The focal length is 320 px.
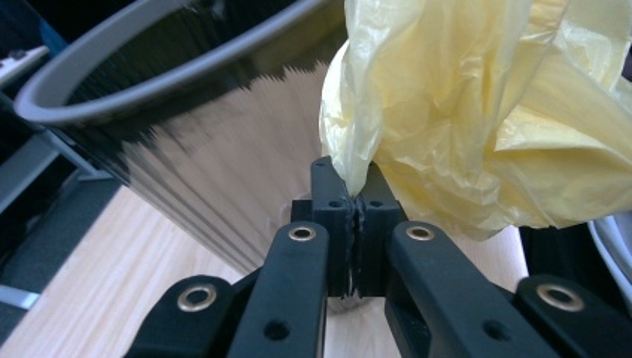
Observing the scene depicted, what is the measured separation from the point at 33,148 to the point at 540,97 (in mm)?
2356

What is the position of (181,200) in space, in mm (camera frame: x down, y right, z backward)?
(11, -72, -173)

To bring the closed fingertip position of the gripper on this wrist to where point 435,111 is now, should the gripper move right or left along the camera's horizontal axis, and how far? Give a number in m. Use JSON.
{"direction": "right", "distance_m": 0.030}

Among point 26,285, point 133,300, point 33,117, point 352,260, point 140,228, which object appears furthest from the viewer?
point 26,285

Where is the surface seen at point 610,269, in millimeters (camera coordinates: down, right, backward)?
(77, 252, -275)

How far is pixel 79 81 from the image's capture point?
20.9cm

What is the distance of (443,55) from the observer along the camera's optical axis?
0.098 metres

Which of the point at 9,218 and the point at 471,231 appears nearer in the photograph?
the point at 471,231

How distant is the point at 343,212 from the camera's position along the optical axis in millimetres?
82

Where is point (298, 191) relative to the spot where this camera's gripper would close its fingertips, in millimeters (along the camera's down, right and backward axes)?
(5, -20, -73)

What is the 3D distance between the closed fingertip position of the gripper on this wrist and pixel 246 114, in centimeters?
6.1

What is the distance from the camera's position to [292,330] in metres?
0.050

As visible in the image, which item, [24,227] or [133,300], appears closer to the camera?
[133,300]

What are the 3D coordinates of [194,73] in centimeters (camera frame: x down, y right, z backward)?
(-4.1, -4.7, -12.4)

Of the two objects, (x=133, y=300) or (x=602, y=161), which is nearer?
(x=602, y=161)

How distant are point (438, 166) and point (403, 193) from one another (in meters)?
0.019

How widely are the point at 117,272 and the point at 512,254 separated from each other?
46.9 centimetres

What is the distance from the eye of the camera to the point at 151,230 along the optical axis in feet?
1.531

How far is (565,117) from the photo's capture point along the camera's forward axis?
10.4 centimetres

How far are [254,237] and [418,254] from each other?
0.150 metres

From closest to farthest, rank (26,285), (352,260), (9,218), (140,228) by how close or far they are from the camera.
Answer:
(352,260)
(140,228)
(26,285)
(9,218)

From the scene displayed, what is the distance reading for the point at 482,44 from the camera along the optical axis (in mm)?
95

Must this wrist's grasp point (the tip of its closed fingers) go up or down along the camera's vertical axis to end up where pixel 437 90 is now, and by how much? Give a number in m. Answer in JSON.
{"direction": "up", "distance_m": 0.030}

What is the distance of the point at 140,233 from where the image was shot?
0.471 metres

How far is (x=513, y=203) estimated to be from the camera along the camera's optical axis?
4.75 inches

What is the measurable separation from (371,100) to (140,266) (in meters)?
0.435
